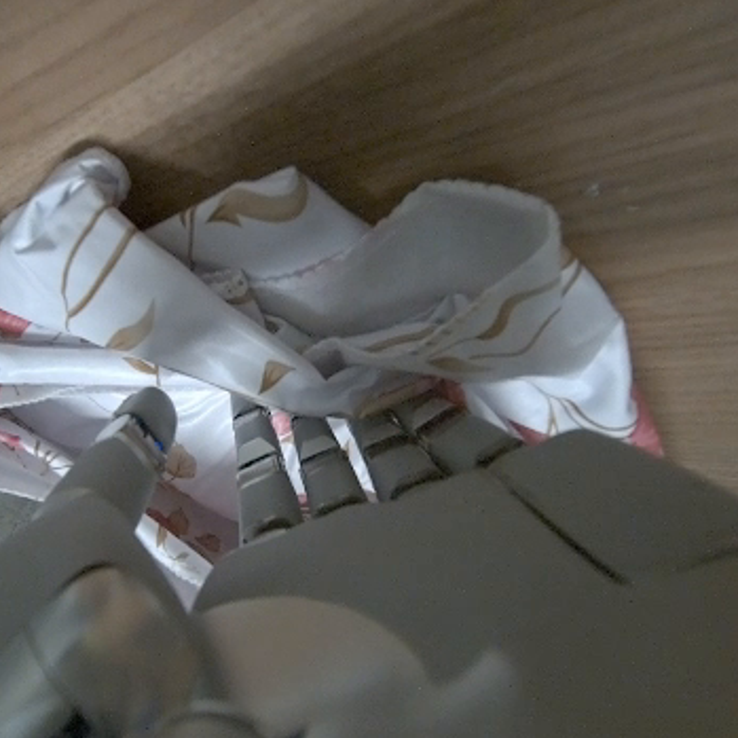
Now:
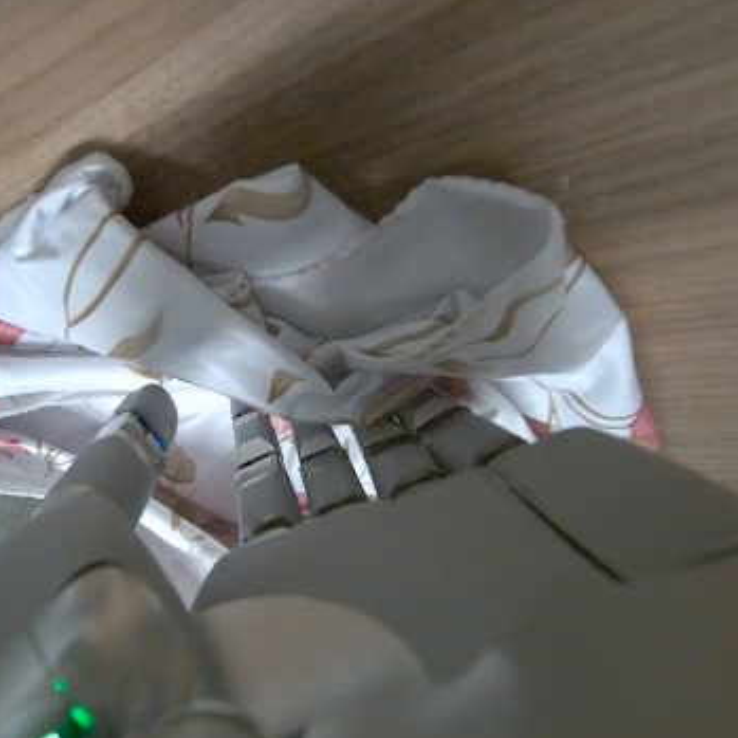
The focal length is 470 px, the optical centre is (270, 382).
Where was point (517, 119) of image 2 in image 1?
[547, 123]
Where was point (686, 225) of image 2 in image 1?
[718, 237]
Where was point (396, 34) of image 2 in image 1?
[425, 32]
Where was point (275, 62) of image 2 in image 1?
[299, 57]
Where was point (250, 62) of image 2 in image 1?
[273, 56]
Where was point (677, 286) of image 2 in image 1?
[705, 300]
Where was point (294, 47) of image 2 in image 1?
[319, 42]
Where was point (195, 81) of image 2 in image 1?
[216, 74]
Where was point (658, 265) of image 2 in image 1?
[687, 277]
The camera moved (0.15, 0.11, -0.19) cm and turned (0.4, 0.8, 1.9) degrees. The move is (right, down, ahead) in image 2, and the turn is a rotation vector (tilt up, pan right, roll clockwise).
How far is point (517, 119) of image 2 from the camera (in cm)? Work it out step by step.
Match in image 1: (547, 123)
Lens distortion: small, but non-square pixels can throw off triangulation
Estimated depth ≈ 9.6 cm
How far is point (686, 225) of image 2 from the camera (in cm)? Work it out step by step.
Match in image 1: (718, 237)
Lens distortion: small, but non-square pixels can throw off triangulation
Estimated depth ≈ 10.5 cm
